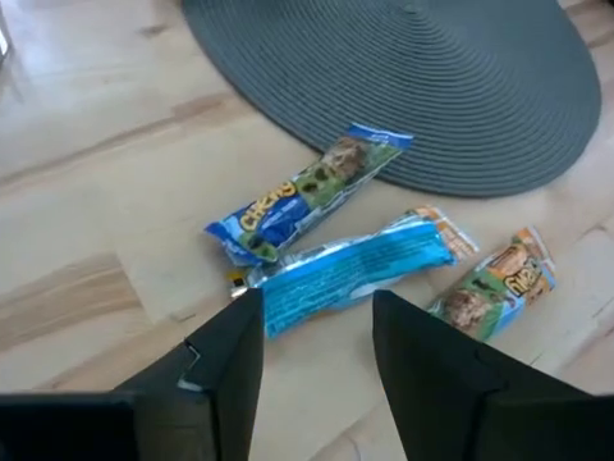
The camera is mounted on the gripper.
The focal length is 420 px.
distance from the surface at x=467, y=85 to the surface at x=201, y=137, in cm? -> 21.7
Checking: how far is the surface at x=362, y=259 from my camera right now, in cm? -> 21.0
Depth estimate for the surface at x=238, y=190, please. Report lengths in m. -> 0.228
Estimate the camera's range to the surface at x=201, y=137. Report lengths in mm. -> 235
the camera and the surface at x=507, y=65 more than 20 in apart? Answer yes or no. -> No.
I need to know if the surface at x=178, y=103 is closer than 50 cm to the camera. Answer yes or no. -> Yes.
